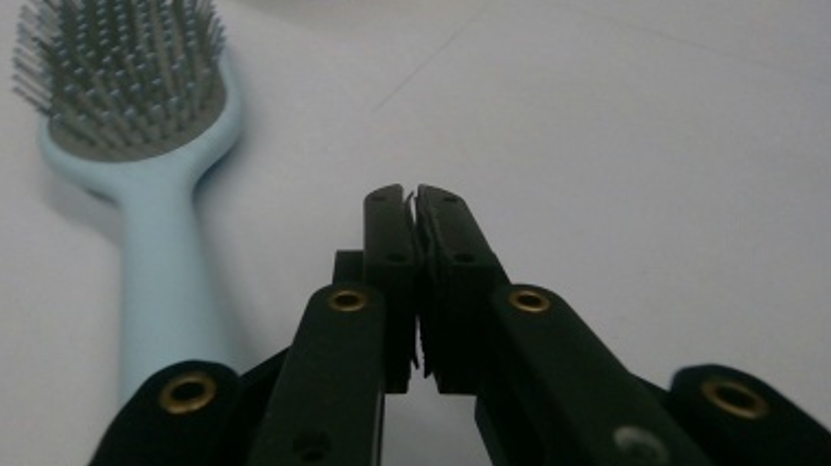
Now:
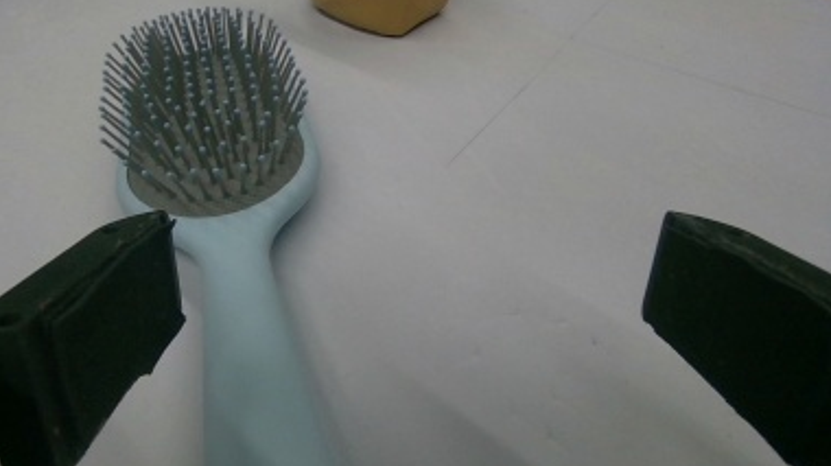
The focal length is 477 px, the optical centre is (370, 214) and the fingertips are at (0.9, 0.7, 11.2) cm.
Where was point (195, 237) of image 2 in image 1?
[115, 181]
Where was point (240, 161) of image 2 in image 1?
[156, 104]
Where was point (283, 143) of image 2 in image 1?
[203, 89]
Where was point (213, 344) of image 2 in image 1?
[128, 276]
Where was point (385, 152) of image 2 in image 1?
[314, 100]
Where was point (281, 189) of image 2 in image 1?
[202, 133]
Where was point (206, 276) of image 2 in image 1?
[126, 217]
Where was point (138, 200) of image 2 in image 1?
[59, 149]
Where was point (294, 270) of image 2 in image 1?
[219, 211]
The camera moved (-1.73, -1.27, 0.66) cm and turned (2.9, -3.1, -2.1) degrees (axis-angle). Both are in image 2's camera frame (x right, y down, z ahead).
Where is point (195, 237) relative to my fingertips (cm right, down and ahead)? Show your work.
In image 1: (115, 181)
Lens distortion: small
Corrected for the turn = (115, 181) rotated by (-2.9, 3.1, 2.1) degrees = (149, 197)
Parallax in x = 149 - 195 = -46 px
Pixels from centre = 149 - 370 = -221 px
Depth = (focal length * move right - pixels from centre * move ahead) / parallax = (477 * (-1.73) - (-221) * 0.66) / (-46) = (-825.21 - (-145.86)) / (-46) = -679.35 / (-46) = 14.8 cm
Right of the camera = (x - centre x) * depth / focal length = (195 - 370) * 14.8 / 477 = -5.4 cm
Down from the camera = (y - centre y) * depth / focal length = (237 - 214) * 14.8 / 477 = 0.7 cm
Offset = (right, down, depth) - fingertips = (-5.4, 0.7, 14.8) - (0.9, 0.7, 11.2) = (-6.3, 0.0, 3.6) cm
Between the fingers? no
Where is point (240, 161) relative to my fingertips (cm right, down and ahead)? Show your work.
In image 1: (156, 104)
Lens distortion: small
Corrected for the turn = (156, 104) rotated by (-2.9, 3.1, 2.1) degrees = (192, 124)
Parallax in x = 192 - 240 = -48 px
Pixels from centre = 192 - 370 = -178 px
Depth = (focal length * move right - pixels from centre * move ahead) / parallax = (477 * (-1.73) - (-178) * 0.66) / (-48) = (-825.21 - (-117.48)) / (-48) = -707.73 / (-48) = 14.7 cm
Right of the camera = (x - centre x) * depth / focal length = (240 - 370) * 14.7 / 477 = -4.0 cm
Down from the camera = (y - centre y) * depth / focal length = (161 - 214) * 14.7 / 477 = -1.6 cm
Offset = (right, down, depth) - fingertips = (-4.0, -1.6, 14.7) - (0.9, 0.7, 11.2) = (-4.9, -2.3, 3.5) cm
Between the fingers? no
